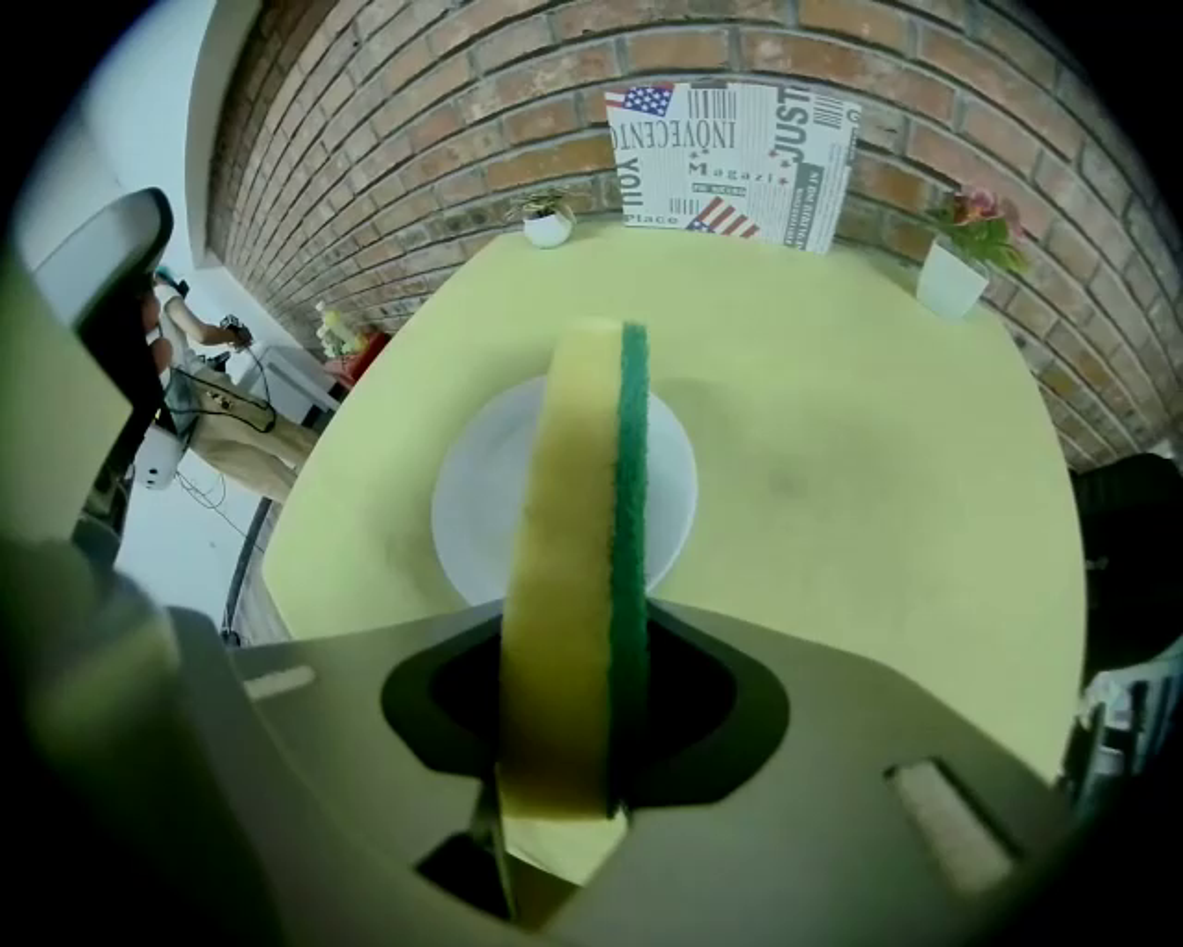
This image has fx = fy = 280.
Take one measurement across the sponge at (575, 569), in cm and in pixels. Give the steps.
Physical size: about 3.8 cm
Opposite edges: (512, 568), (641, 572)
Size in the image = sqrt((641 - 512)^2 + (572 - 568)^2) = 129 px
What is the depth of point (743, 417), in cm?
15.5
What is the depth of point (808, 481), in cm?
13.0
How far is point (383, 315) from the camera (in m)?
0.73
